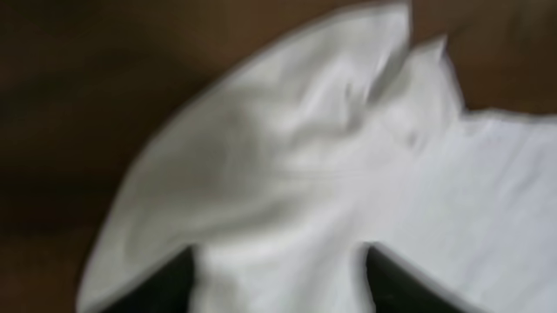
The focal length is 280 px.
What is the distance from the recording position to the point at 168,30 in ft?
0.554

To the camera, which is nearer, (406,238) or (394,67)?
(406,238)

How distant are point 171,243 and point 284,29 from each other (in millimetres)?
156

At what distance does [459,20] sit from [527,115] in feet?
0.385

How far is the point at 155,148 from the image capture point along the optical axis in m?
0.155

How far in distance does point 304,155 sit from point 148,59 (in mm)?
109

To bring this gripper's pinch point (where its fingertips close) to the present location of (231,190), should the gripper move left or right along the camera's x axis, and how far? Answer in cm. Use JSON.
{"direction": "left", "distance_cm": 2.7}

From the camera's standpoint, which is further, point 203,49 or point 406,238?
point 406,238

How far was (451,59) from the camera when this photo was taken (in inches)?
10.05

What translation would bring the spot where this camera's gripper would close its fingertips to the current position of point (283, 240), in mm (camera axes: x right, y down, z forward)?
(2, 16, 75)

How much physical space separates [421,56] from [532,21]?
0.681ft

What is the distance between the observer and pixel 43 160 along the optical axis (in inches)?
5.36

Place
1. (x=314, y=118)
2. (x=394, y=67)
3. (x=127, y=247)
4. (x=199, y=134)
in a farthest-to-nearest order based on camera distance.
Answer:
(x=394, y=67)
(x=314, y=118)
(x=199, y=134)
(x=127, y=247)

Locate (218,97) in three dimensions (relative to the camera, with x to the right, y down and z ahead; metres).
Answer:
(-0.038, -0.036, 0.172)

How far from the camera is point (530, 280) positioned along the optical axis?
9.31 inches

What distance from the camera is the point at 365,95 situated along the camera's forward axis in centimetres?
21.2

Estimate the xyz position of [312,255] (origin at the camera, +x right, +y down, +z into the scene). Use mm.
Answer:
(20, 61, 174)

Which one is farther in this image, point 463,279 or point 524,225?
point 524,225

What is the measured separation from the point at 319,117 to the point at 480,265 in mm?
175

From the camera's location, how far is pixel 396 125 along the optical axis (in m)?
0.216

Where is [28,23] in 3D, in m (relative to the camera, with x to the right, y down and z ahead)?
(-0.130, -0.069, 0.144)

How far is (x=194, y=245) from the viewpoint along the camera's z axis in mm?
152

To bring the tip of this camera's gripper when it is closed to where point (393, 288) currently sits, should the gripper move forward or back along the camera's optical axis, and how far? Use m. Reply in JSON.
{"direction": "back", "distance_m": 0.031}

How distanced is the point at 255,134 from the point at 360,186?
8.2 centimetres

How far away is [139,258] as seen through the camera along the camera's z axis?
0.142 meters

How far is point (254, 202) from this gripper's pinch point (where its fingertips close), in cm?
7.5

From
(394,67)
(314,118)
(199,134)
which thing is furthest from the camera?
(394,67)
